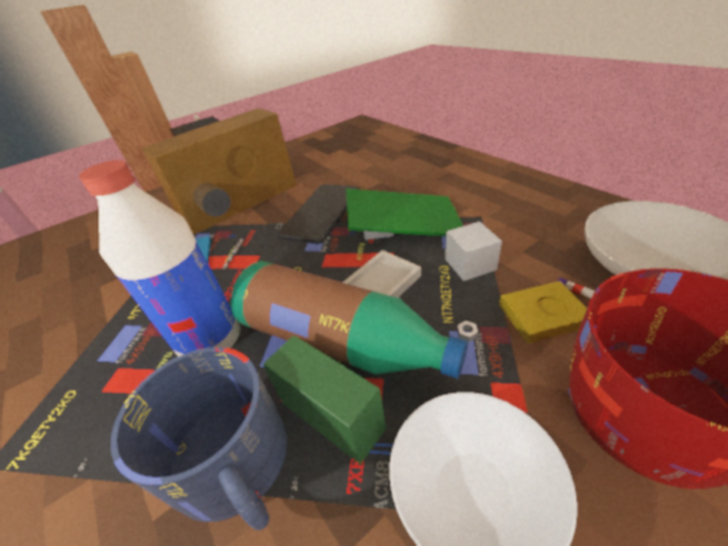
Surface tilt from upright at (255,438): 0 deg
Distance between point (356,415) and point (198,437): 14.6cm
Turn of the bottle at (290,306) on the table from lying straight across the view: 27 deg
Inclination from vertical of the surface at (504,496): 88 deg
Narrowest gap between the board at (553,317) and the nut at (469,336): 3.6cm
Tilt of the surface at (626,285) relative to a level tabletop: 89 deg
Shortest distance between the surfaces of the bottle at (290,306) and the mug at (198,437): 4.9cm
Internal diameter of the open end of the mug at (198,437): 8.4cm
